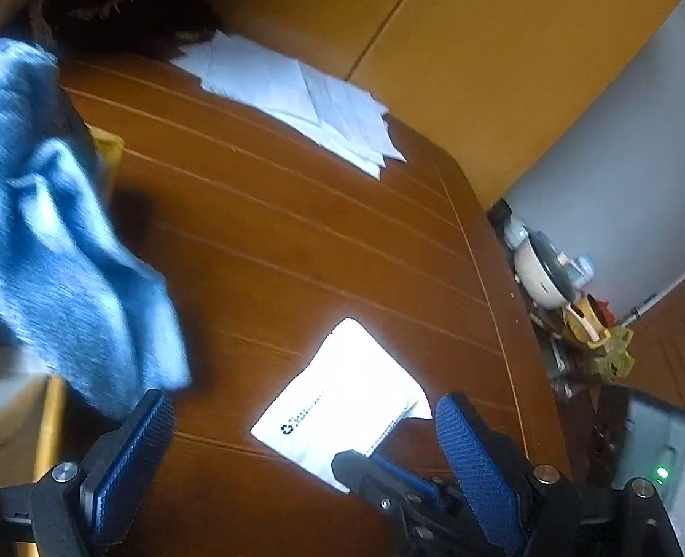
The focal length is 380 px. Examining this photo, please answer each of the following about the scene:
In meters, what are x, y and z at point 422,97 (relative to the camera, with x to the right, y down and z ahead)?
(0.156, -0.338, 0.641)

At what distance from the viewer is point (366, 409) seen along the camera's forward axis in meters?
0.19

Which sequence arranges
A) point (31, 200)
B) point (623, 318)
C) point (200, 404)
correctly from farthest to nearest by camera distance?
point (623, 318) → point (200, 404) → point (31, 200)

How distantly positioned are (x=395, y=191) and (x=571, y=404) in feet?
7.03

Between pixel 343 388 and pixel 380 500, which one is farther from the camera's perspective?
pixel 343 388

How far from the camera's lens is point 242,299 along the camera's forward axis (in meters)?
0.23

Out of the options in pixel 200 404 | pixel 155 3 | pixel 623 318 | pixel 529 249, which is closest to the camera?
pixel 200 404

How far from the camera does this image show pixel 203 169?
282 mm

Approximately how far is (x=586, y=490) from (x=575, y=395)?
2.35m

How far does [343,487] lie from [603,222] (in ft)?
6.50

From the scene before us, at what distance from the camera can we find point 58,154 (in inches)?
3.95

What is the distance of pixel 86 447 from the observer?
12.6 centimetres

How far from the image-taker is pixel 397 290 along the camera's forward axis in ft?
1.08

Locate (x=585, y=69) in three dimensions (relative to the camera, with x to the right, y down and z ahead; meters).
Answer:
(0.501, -0.418, 0.557)

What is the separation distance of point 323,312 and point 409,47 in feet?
1.78

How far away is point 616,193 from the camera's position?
1.46 meters

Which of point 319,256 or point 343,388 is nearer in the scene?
point 343,388

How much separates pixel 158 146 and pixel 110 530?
0.29 meters

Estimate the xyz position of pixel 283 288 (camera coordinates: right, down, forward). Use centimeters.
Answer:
(-4.0, 0.6, 25.4)

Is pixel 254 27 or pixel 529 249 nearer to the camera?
pixel 254 27

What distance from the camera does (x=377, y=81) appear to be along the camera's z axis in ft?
2.03

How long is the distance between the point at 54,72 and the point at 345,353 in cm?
19.0

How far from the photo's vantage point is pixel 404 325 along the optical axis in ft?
1.00
